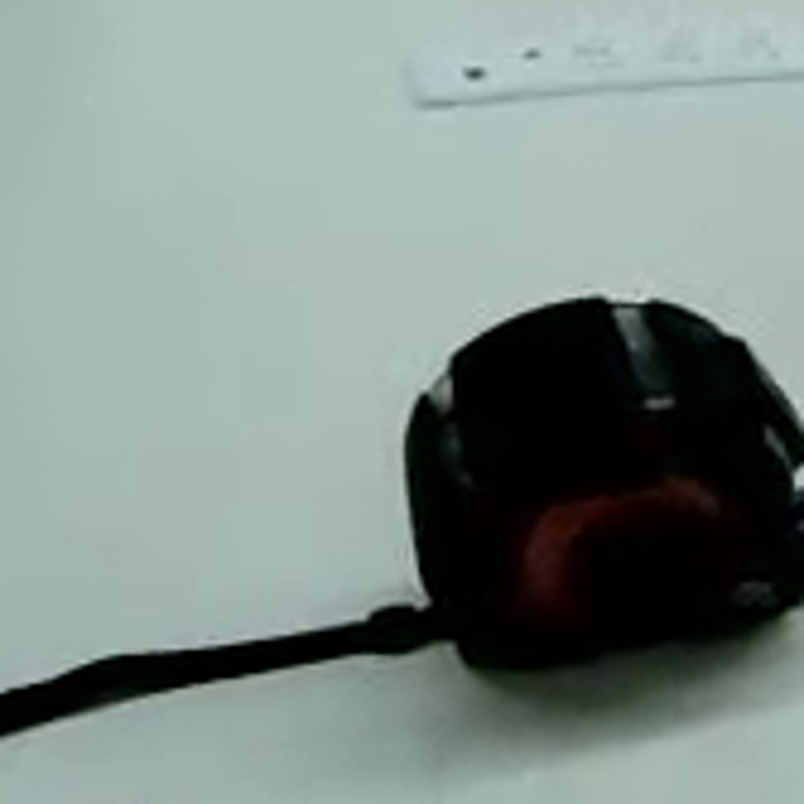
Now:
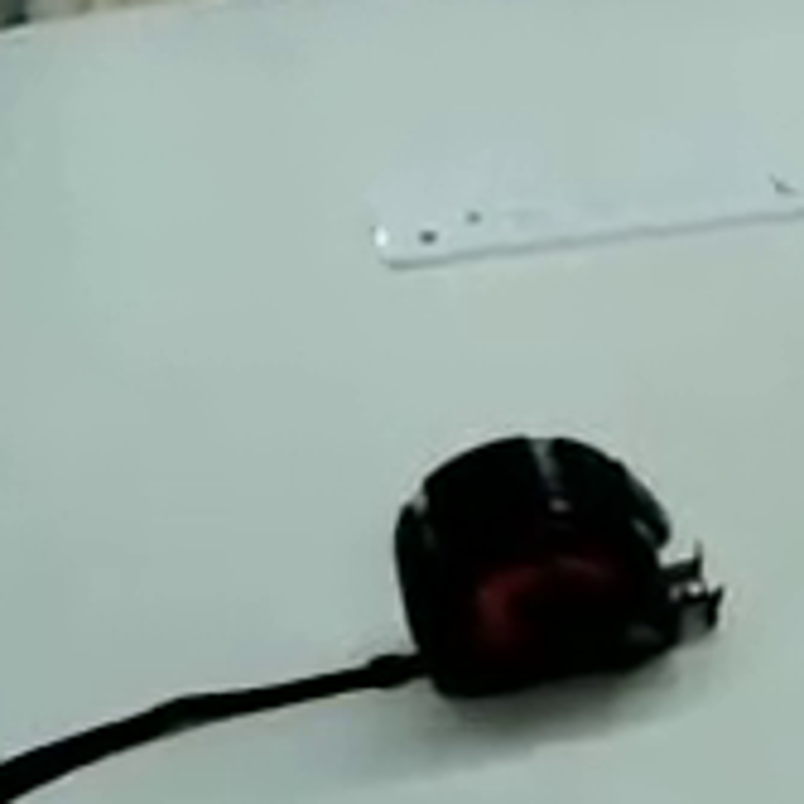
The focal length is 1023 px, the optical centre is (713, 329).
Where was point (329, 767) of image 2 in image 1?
[318, 755]
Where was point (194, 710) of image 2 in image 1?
[135, 673]
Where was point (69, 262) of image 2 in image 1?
[50, 107]
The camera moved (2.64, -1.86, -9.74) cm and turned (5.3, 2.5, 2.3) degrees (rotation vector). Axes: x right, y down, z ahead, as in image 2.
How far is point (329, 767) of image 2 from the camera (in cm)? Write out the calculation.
In image 1: (318, 755)
Lens distortion: too large to triangulate
Depth by eye: about 29.3 cm
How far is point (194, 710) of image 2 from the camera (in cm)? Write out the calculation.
In image 1: (135, 673)
Lens distortion: too large to triangulate
Depth by eye: about 30.0 cm
